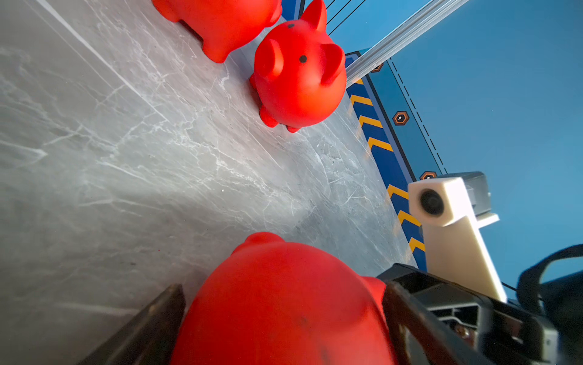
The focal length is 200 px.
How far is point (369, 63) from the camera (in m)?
0.685
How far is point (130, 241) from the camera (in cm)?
11.3
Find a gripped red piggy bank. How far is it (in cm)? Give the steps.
Location: (298, 78)
Edges: (253, 86), (343, 50)
Apparent span = √((343 − 253)² + (86 − 50)²) = 97 px
True span ≈ 9.9 cm
Depth = focal length × true span / apparent span = 200 × 9.9 / 97 = 20.4 cm
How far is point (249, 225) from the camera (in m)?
0.178
